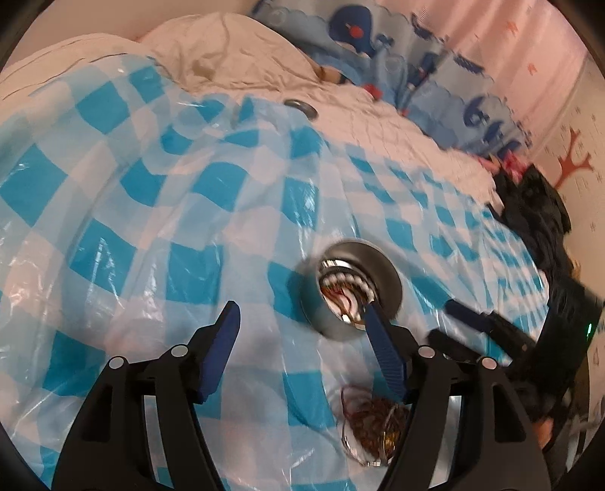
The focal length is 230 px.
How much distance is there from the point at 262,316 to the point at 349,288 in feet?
0.351

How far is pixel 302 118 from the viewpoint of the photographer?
0.329 metres

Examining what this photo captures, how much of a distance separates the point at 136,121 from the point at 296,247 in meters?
0.244

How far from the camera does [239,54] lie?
0.520m

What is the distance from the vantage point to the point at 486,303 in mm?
311

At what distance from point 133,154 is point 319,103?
0.587m

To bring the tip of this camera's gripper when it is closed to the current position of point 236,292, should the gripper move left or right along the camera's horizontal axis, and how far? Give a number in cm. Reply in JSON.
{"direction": "left", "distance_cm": 5.3}

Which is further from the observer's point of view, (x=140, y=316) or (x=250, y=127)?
(x=250, y=127)

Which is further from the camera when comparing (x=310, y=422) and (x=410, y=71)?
(x=410, y=71)

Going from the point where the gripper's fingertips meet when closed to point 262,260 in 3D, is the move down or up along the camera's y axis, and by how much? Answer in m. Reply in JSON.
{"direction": "up", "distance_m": 0.022}

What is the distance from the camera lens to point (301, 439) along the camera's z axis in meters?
0.135

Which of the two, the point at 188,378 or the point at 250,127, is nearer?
the point at 188,378

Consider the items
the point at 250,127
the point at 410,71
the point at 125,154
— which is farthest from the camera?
the point at 410,71

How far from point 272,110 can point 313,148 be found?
0.105m

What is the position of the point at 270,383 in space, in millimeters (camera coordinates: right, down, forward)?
(-25, 111, 166)

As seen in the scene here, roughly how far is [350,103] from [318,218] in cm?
62.7

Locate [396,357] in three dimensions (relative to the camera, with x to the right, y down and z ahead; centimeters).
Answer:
(3.6, 4.2, 7.5)

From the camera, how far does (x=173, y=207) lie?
0.211m

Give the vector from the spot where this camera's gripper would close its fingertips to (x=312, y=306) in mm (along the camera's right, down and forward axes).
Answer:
(10, 21, 80)

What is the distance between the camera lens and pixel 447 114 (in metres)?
0.758

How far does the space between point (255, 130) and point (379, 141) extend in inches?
17.71

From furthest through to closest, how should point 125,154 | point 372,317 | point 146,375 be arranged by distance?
point 125,154 > point 372,317 > point 146,375

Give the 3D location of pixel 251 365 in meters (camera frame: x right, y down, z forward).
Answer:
(-0.040, 0.096, 0.168)

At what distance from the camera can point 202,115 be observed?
326 mm

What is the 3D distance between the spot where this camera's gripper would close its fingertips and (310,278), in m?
0.088

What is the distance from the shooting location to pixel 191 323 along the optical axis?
172mm

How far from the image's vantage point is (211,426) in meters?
0.123
